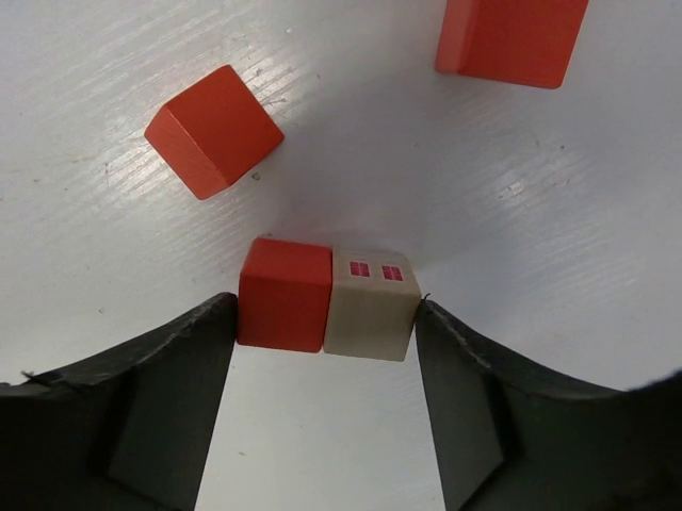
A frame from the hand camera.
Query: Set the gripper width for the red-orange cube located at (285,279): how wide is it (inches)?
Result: About 1.2in, judging by the image.
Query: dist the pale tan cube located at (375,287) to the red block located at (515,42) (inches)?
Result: roughly 3.1in
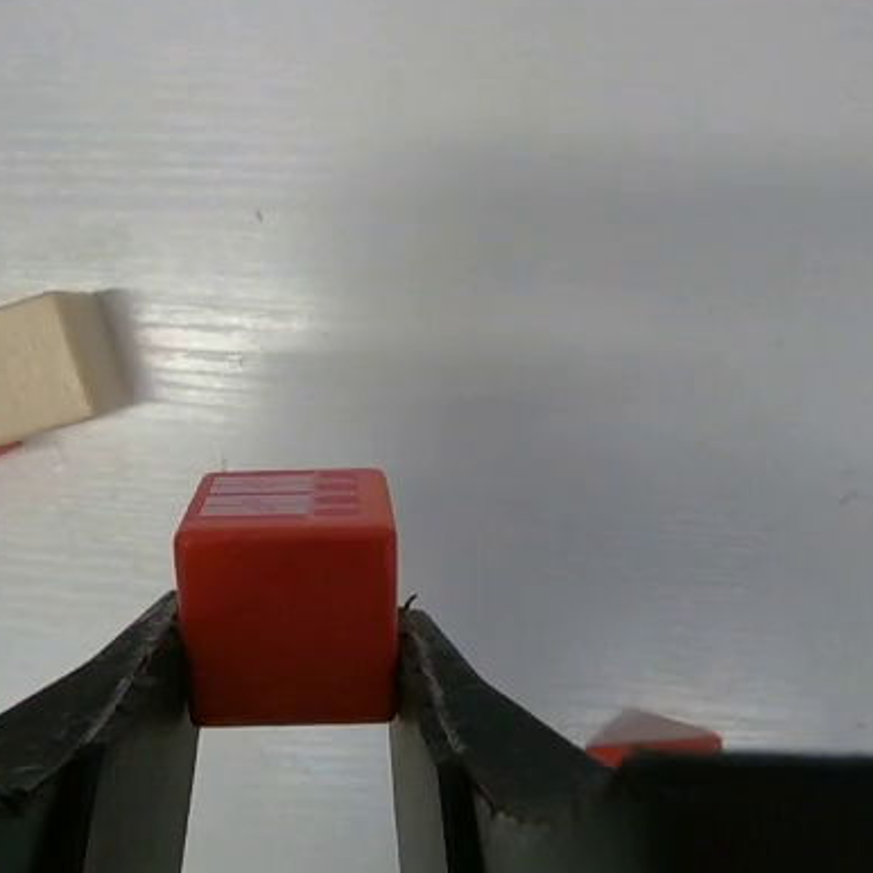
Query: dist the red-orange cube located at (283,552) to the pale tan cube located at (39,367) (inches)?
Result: roughly 4.0in
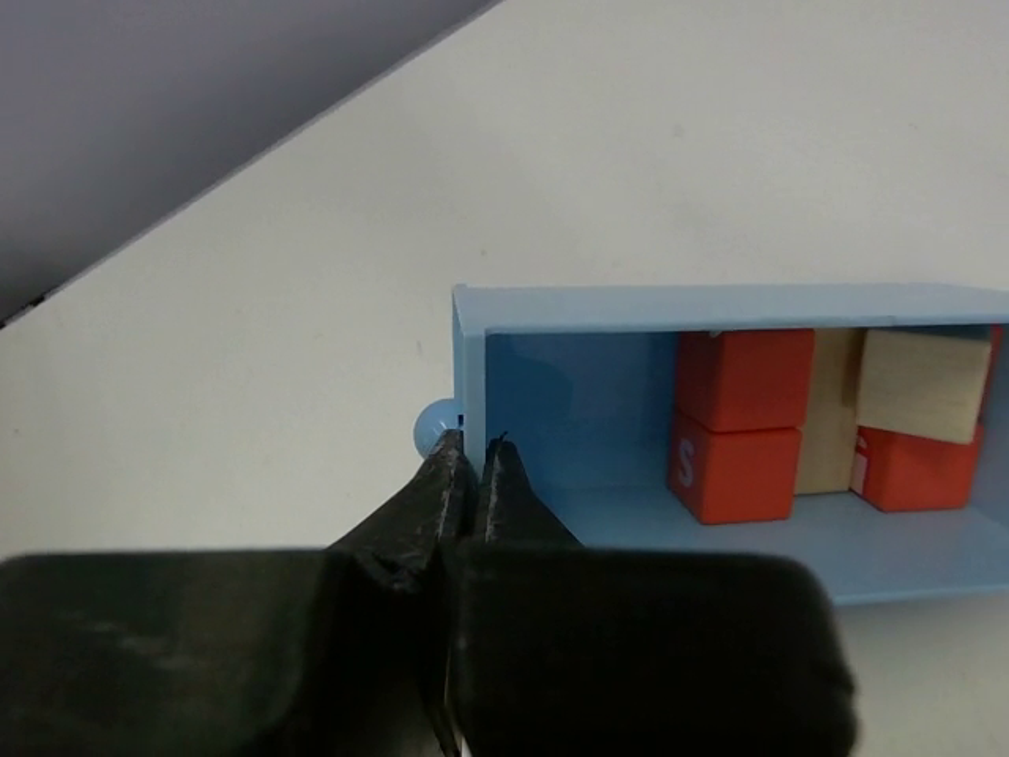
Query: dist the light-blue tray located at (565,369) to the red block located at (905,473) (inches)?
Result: roughly 4.1in
